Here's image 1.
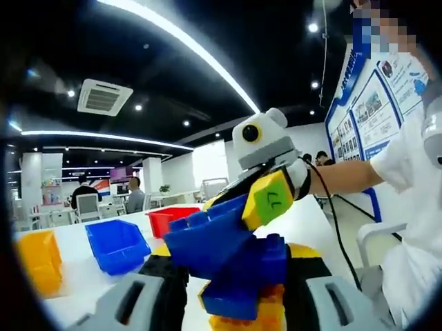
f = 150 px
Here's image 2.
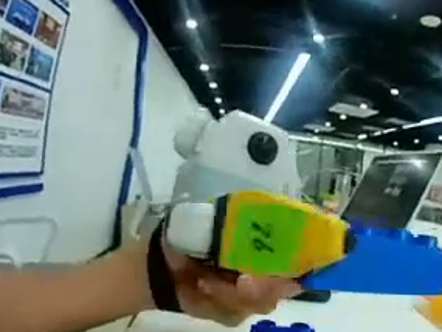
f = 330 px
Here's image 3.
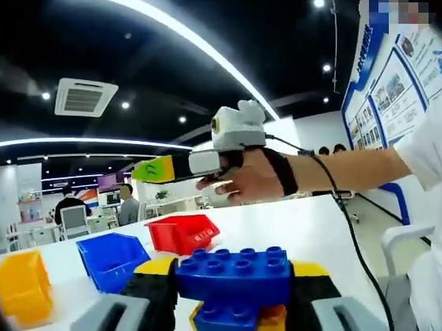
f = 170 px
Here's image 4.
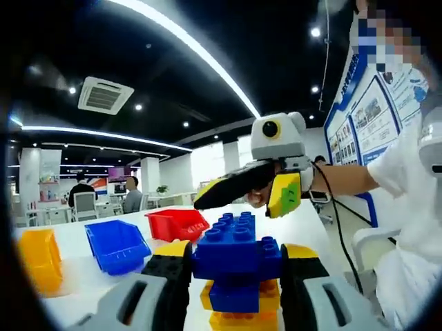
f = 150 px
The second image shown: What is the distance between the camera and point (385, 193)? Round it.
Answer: Approx. 0.7 m.
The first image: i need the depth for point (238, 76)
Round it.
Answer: Approx. 2.3 m.
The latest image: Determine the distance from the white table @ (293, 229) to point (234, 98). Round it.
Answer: Approx. 3.4 m.
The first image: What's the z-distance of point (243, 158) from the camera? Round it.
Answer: Approx. 0.2 m.
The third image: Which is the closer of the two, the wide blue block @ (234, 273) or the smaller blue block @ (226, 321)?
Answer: The smaller blue block.
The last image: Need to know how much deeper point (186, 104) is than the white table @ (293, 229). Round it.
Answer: Approx. 2.6 m.
